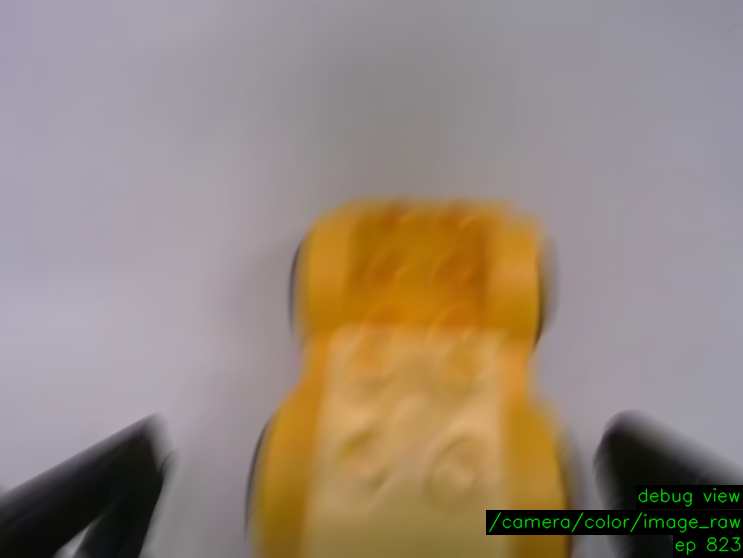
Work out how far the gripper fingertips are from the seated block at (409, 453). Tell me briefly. Distance is 1.9 centimetres.
